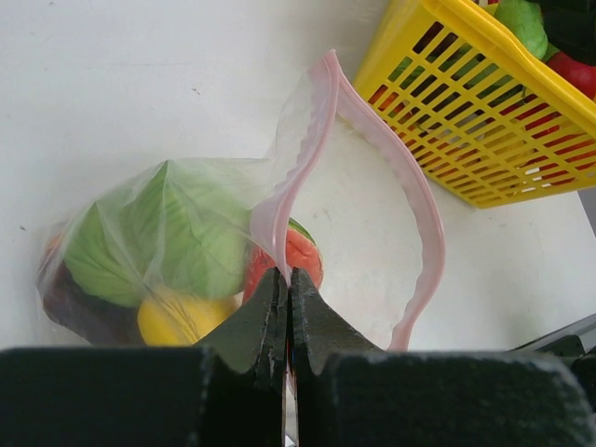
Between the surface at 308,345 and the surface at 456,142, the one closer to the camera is the surface at 308,345.
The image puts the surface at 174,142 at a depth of 444 mm.
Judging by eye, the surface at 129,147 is 423 mm from the camera.
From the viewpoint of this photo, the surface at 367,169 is 528 mm away.
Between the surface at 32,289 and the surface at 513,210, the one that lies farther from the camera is the surface at 513,210.
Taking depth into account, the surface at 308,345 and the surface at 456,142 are 436 mm apart.
